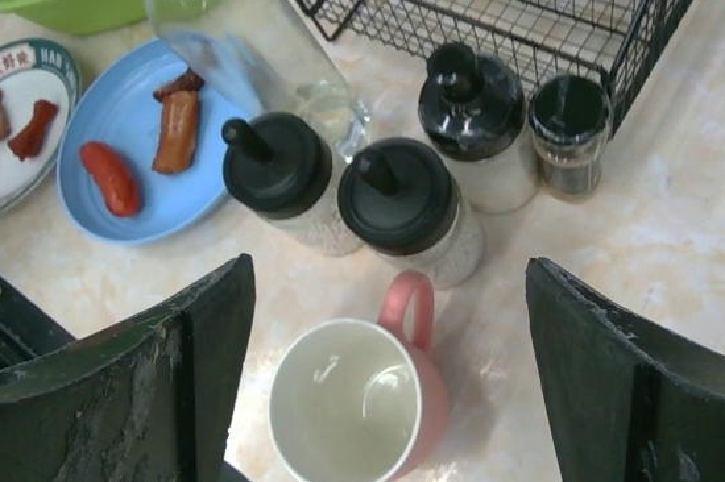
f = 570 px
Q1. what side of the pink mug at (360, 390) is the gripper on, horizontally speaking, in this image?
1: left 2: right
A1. 2

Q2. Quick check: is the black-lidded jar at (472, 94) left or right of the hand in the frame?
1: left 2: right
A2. 2

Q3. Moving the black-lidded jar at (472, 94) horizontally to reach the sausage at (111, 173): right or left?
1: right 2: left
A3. 2

